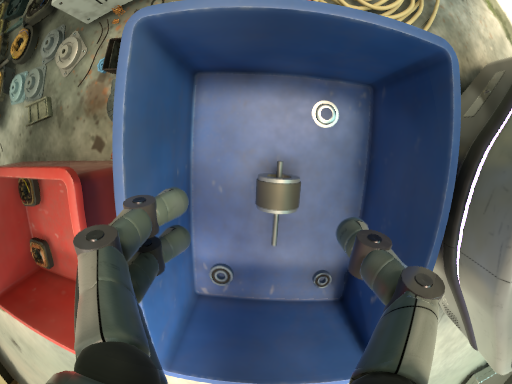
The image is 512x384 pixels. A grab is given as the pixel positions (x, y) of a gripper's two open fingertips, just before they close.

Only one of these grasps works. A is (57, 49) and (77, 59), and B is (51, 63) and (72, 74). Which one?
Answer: A

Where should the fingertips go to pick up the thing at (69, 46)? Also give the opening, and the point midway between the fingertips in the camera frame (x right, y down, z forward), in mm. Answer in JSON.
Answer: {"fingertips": [[64, 72], [69, 35]], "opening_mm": 81, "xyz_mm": [-365, -267, 299]}

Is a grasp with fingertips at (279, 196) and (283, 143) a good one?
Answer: No

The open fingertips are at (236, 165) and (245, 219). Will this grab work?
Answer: No

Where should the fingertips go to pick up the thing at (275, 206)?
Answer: [[275, 215], [279, 167]]

